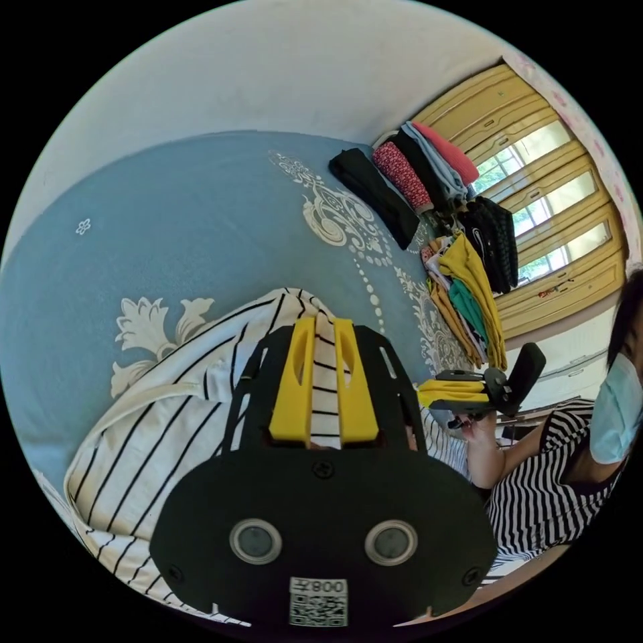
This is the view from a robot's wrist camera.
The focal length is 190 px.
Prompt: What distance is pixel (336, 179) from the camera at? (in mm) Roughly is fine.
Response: 429

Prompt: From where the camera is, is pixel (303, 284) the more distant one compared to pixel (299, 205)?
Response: No.

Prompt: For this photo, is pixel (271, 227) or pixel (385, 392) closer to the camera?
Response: pixel (385, 392)

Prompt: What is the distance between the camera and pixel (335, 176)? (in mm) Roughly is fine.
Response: 432

